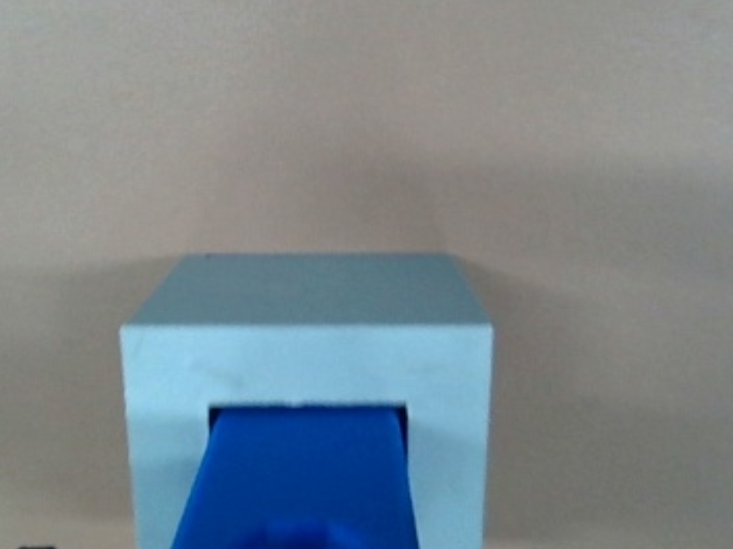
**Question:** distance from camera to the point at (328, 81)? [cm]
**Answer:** 25.9

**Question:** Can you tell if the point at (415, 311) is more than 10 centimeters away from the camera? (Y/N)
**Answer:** Y

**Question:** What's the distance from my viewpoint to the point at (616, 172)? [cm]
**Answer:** 26.9

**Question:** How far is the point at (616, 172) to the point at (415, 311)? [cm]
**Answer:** 10.4

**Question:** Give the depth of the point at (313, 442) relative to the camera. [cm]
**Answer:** 18.7

